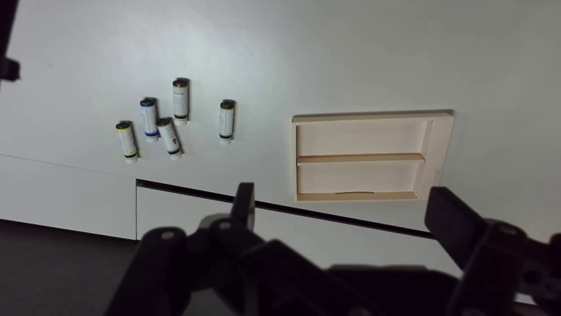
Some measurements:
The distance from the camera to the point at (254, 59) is 0.539 meters.
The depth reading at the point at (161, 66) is 0.544 meters.
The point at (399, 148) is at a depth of 0.622 meters.
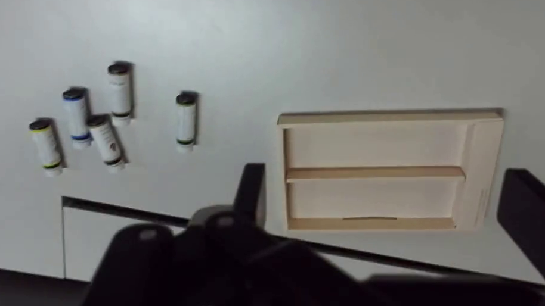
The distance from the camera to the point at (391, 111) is 0.559 meters.
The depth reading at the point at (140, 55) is 0.540 meters.
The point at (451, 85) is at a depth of 0.534 meters.
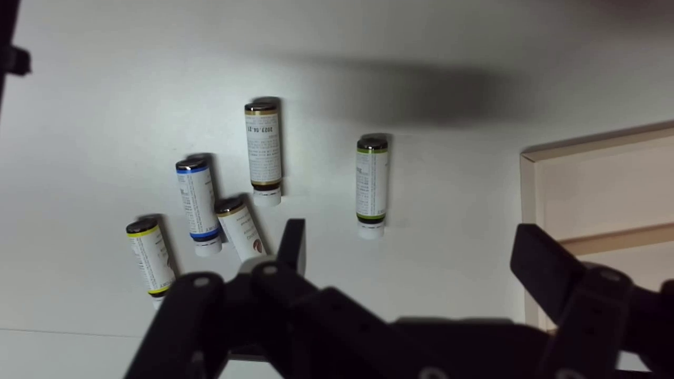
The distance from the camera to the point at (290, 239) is 0.138 meters.
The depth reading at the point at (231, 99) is 0.294 meters.
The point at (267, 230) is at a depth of 0.330 meters.
